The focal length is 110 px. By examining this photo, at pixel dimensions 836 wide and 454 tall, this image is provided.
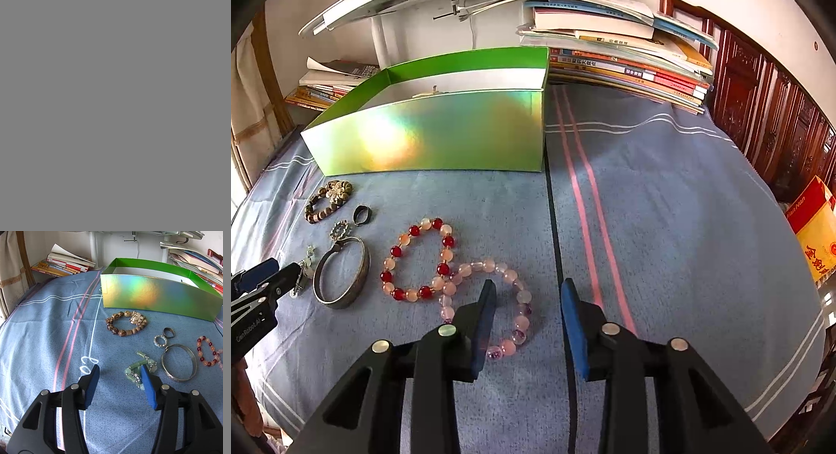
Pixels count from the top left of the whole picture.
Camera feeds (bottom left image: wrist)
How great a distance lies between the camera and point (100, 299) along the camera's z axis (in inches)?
9.24

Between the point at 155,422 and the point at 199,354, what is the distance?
0.127m

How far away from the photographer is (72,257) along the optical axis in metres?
0.320

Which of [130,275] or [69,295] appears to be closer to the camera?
[130,275]

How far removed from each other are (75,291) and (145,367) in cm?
28.5

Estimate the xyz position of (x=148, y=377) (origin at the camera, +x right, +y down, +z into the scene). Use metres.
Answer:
(0.034, 0.032, 0.090)

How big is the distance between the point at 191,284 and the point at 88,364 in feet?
1.327

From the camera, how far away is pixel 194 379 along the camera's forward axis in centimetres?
11.0

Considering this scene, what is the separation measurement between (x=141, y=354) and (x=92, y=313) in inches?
4.93

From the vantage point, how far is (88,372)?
0.437 ft

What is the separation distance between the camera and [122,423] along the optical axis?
0.092 meters

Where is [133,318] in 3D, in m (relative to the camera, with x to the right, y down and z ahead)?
(0.037, -0.040, 0.174)

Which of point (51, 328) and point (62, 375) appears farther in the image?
point (51, 328)

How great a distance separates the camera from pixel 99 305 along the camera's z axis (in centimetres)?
22.0

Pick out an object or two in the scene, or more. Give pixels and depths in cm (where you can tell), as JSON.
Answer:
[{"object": "red-and-peach bead bracelet", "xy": [205, 351]}, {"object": "green jade bracelet", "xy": [135, 371]}, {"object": "sparkly ring", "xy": [160, 341]}, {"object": "silver flower brooch", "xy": [136, 319], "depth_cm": 17.1}, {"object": "silver bangle", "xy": [178, 363]}, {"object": "shiny green box", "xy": [155, 294], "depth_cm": 16.4}]

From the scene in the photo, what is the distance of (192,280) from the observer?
23.5cm

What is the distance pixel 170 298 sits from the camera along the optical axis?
6.38 inches

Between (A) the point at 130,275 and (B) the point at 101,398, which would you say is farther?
(A) the point at 130,275
